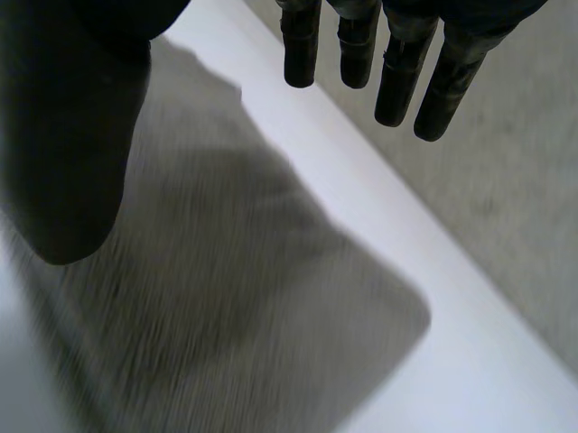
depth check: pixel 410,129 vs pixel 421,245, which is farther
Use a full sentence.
Between pixel 410,129 and pixel 421,245, the more distant from the lens is pixel 410,129.
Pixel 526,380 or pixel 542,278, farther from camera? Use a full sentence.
Depth comparison of pixel 526,380 and pixel 542,278: the farther is pixel 542,278.
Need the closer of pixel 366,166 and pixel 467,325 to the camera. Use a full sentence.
Comparing pixel 366,166 with pixel 467,325, the nearer to the camera is pixel 467,325.
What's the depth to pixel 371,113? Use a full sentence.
In camera coordinates, pixel 371,113 has a depth of 0.632 m.
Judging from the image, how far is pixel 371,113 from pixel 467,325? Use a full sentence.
A straight line from pixel 371,113 to pixel 467,325 would be 0.382 m long.
